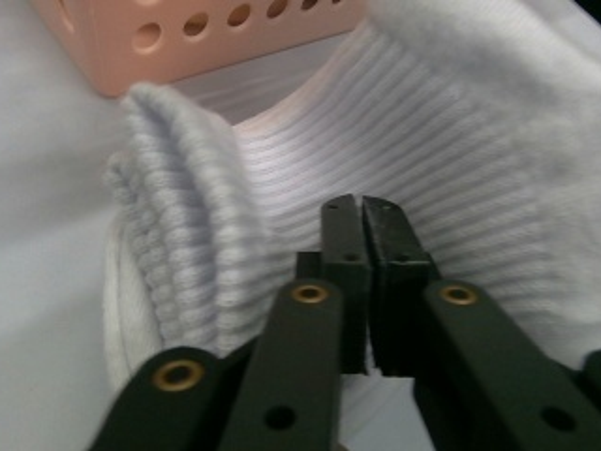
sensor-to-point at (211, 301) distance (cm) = 8.4
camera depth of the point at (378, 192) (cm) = 9.4
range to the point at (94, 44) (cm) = 10.3
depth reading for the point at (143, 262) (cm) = 9.2
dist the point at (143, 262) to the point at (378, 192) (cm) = 5.5
